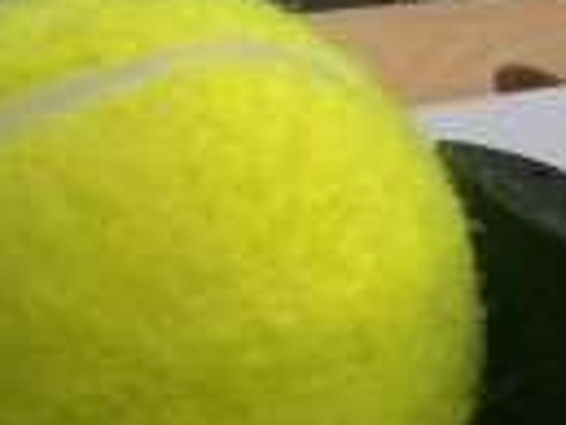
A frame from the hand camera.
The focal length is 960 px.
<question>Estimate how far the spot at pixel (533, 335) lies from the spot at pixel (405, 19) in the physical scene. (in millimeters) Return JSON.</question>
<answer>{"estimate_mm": 493}</answer>
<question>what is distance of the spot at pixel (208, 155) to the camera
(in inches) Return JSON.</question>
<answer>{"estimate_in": 3.1}</answer>
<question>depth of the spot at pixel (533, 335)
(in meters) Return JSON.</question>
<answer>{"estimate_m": 0.100}</answer>
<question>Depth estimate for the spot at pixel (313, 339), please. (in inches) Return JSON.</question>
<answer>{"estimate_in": 3.1}</answer>
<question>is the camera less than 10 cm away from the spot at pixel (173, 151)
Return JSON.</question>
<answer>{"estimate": true}</answer>
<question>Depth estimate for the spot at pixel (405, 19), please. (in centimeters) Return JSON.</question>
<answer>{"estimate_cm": 57.7}</answer>
